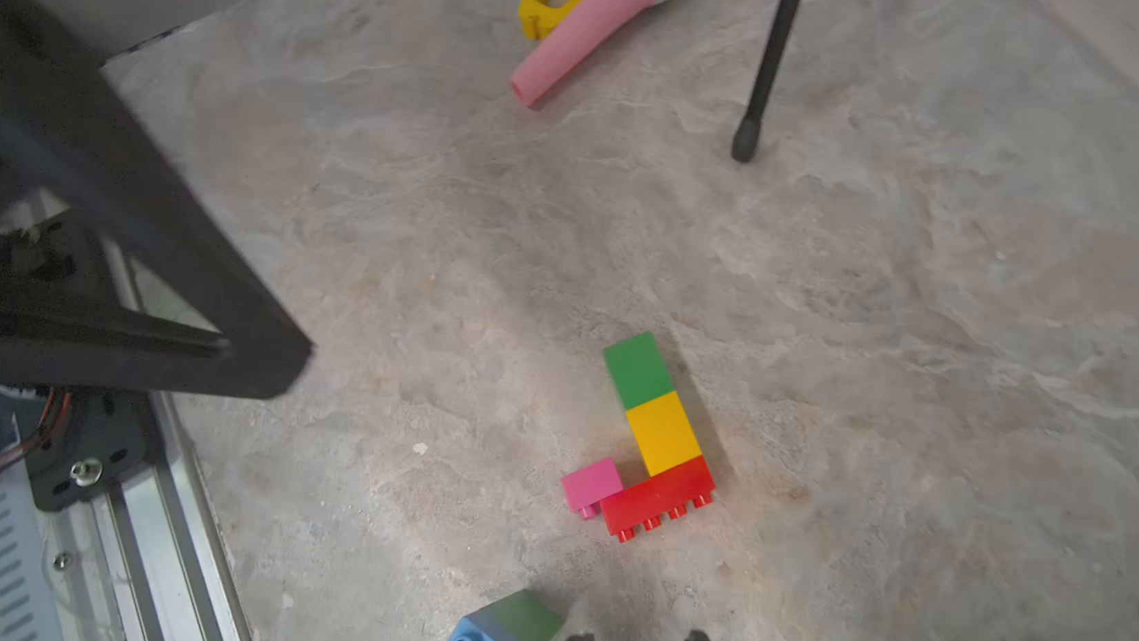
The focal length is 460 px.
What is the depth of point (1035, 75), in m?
0.387
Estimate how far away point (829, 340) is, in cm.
31.9
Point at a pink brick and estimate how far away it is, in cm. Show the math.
Pixel: (591, 484)
Endpoints: (567, 502), (621, 478)
Size in the image = sqrt((621 - 567)^2 + (502 - 478)^2) = 59 px
Real size: about 3.3 cm
Distance from the camera = focal length * real size / size in the image = 460 * 3.3 / 59 = 25.7 cm
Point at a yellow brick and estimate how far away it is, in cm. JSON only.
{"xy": [662, 433], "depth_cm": 26.6}
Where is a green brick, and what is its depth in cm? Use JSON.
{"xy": [638, 371], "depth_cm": 27.6}
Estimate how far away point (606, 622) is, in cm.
26.9
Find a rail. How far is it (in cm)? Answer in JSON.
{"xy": [175, 560], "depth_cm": 28.3}
